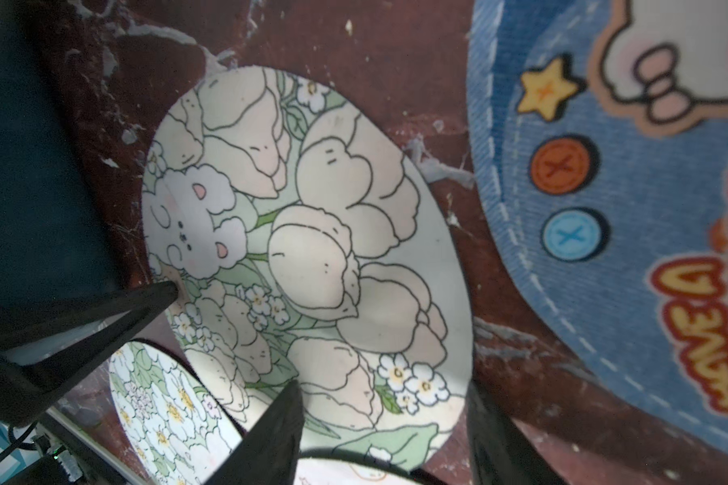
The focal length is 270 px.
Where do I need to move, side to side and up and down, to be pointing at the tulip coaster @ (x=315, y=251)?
2.7 cm to the left and 3.5 cm up.

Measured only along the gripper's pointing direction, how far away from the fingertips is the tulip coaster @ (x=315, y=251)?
3.2 cm.

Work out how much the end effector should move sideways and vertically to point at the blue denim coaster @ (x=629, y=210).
6.0 cm to the right and 6.4 cm up.

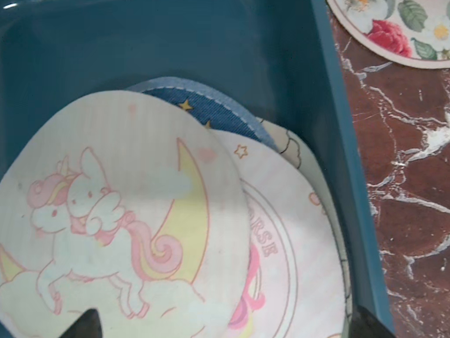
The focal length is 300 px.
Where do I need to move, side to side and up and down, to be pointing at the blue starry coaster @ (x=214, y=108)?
0.6 cm to the left and 2.0 cm up.

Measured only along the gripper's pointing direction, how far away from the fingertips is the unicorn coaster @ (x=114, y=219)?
8.9 cm.

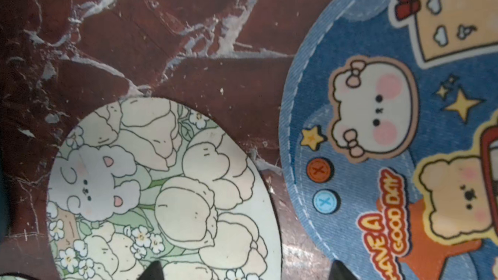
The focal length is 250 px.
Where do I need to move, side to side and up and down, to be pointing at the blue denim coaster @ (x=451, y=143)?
10.3 cm to the right and 2.8 cm up.

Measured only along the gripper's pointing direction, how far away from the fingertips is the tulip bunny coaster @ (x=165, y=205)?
6.5 cm.

